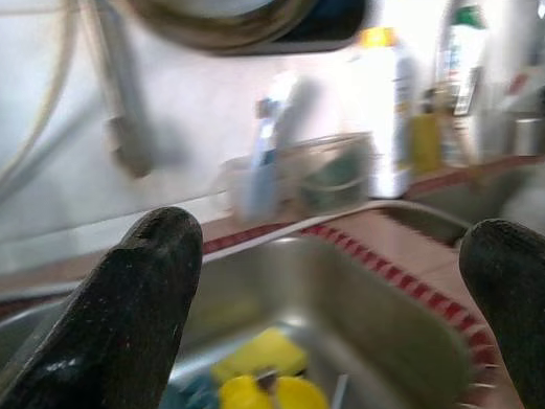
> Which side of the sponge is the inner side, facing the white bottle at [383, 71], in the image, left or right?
right
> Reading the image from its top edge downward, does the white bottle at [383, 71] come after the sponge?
no
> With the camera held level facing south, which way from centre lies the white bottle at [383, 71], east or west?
west
